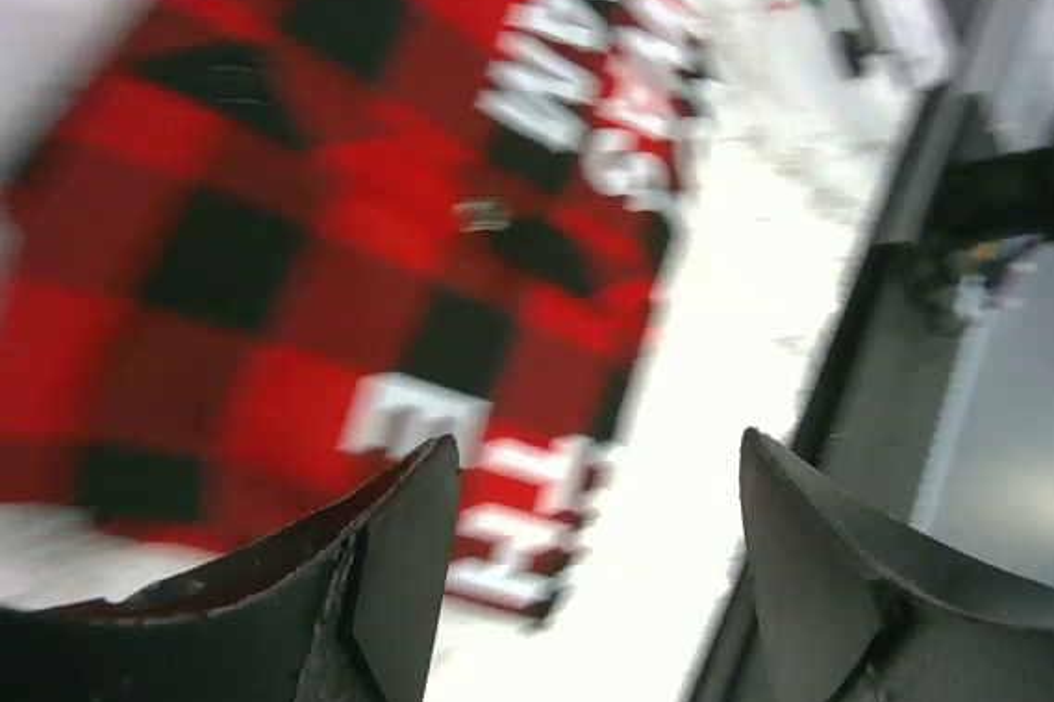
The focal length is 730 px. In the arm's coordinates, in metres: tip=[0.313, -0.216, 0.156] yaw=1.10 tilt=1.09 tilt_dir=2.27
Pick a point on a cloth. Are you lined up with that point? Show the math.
Cloth: at (252, 302)
Spot straight below the gripper: (393, 437)
Offset right in the image ≈ -0.045 m
Offset up in the image ≈ 0.041 m
Image right, in the arm's axes = (cos(yaw), sin(yaw)) = (cos(1.10), sin(1.10)) = (0.454, 0.891)
Image up, in the arm's axes = (-sin(yaw), cos(yaw)) = (-0.891, 0.454)
Move = offset right · image right + offset up · image up = -0.045 · (0.454, 0.891) + 0.041 · (-0.891, 0.454) = (-0.057, -0.021) m
Goal = tip + move = (0.313, -0.216) + (-0.057, -0.021) = (0.256, -0.237) m
Length of the move = √((-0.057)² + (-0.021)²) = 0.061 m
Lined up (within 0.02 m)? 0.061 ≥ 0.02, so no
